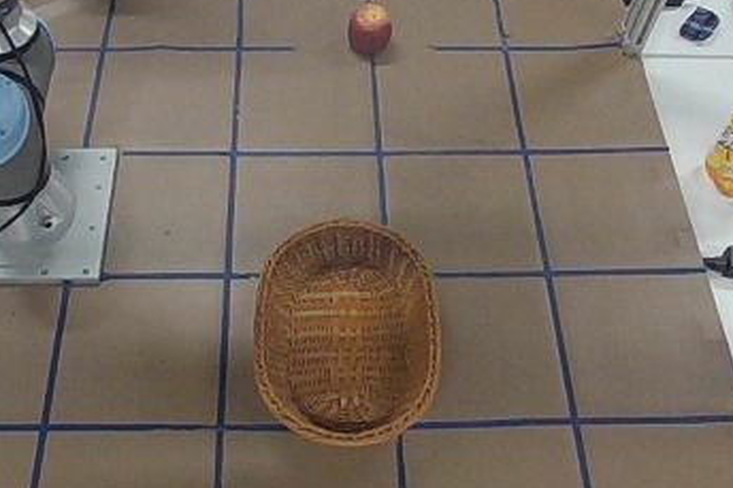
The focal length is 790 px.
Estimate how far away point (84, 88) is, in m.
1.369
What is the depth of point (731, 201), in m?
1.335
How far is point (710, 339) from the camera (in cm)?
112.2
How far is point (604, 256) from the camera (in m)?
1.192
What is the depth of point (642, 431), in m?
1.054
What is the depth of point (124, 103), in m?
1.353
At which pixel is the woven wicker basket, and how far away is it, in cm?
(348, 339), 110.6 cm
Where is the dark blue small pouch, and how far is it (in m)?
(697, 28), 1.520 m
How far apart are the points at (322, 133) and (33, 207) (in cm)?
48.7
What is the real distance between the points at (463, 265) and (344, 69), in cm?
45.2
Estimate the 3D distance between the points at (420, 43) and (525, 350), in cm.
63.4
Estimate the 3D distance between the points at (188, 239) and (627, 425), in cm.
68.7
